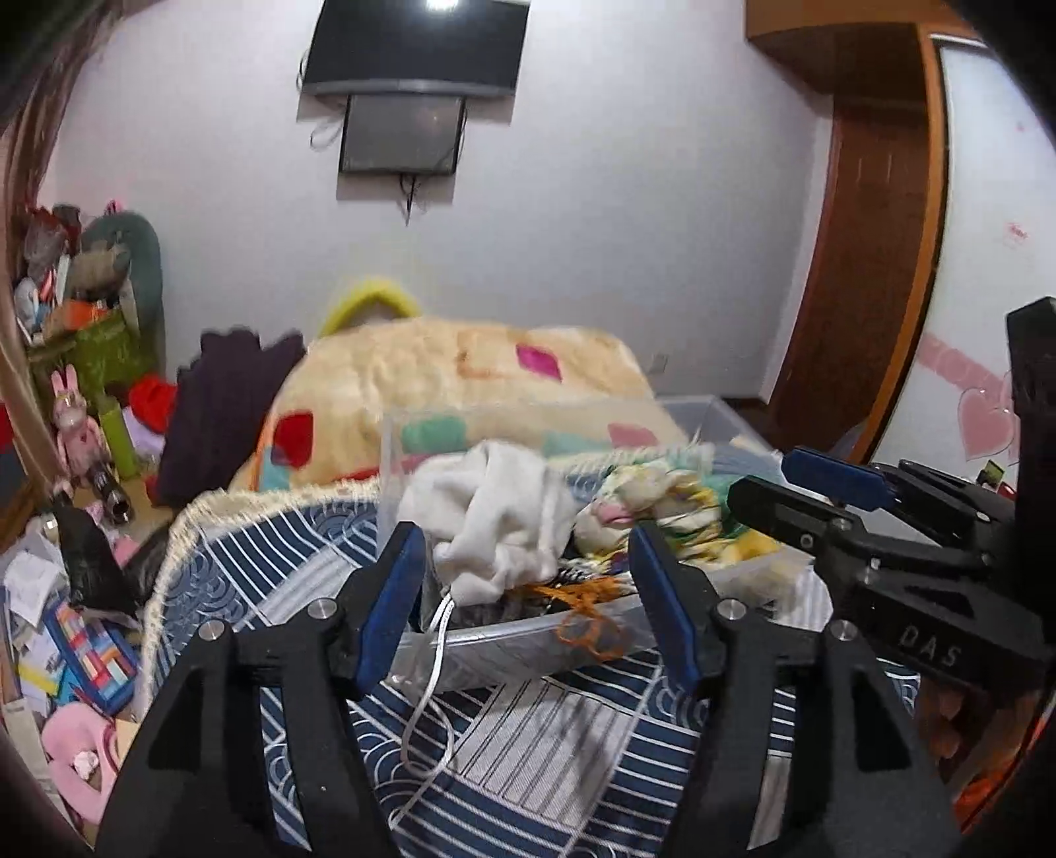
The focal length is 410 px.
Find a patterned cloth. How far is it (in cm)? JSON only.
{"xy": [566, 763], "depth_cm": 14.4}
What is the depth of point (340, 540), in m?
0.25
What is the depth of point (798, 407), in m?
1.89
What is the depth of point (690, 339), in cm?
183.3
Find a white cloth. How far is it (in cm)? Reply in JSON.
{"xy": [496, 513], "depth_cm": 14.1}
